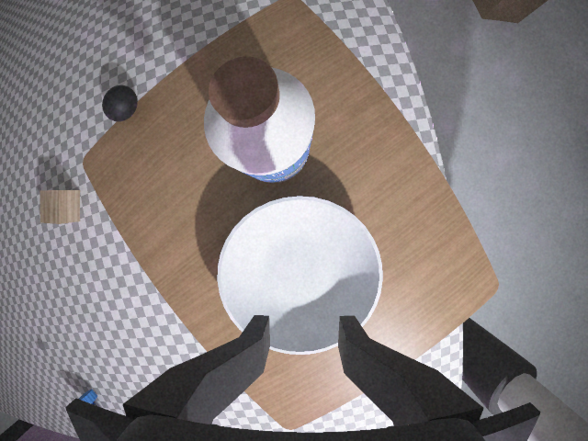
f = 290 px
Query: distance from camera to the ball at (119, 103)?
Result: 23.1 centimetres or so.
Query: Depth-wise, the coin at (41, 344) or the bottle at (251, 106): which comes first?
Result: The closer one is the bottle.
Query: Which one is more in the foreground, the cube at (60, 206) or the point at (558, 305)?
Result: Going with the cube at (60, 206).
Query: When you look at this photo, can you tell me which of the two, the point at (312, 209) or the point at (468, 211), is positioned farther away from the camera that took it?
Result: Probably the point at (468, 211).
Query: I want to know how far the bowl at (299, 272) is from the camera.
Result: It's about 27.1 centimetres away.
